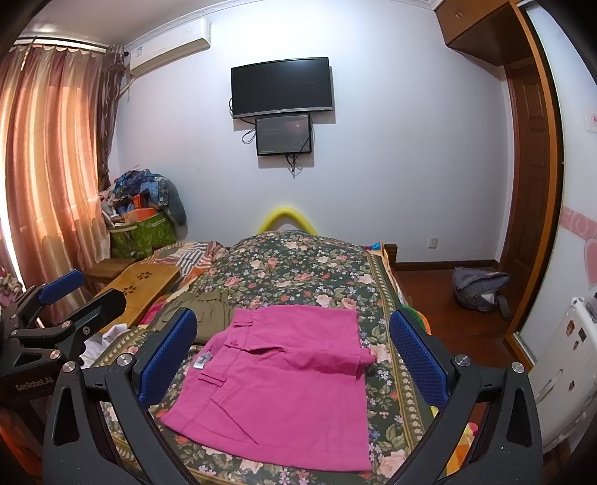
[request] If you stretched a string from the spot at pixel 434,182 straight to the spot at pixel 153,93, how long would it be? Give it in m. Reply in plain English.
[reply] The estimated distance from the spot at pixel 153,93 to the spot at pixel 434,182 is 2.561 metres.
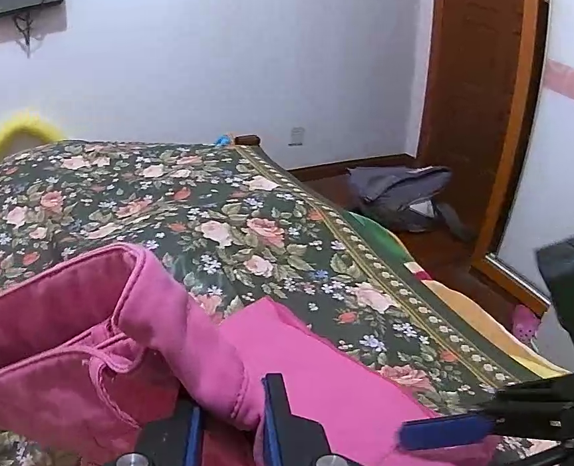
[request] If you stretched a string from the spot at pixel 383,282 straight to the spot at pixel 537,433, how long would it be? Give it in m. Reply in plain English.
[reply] The estimated distance from the spot at pixel 537,433 to the spot at pixel 383,282 is 0.353 metres.
